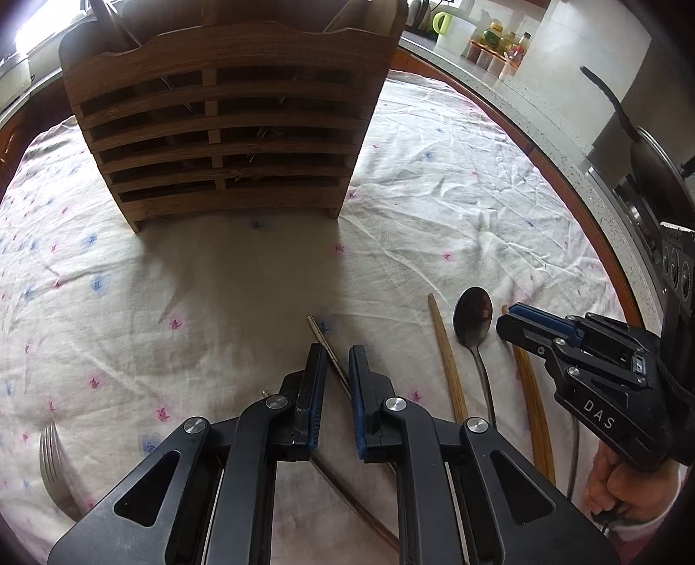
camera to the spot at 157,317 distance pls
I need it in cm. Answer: About 11.7cm from the camera.
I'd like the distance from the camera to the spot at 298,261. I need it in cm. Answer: Maybe 14.9cm.
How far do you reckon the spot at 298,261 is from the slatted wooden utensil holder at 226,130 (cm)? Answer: Straight line: 8.0cm.
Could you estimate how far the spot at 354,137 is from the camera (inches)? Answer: I'd say 4.7in.
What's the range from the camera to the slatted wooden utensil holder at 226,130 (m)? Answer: Approximately 0.101m.
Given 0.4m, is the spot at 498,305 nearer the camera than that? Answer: yes
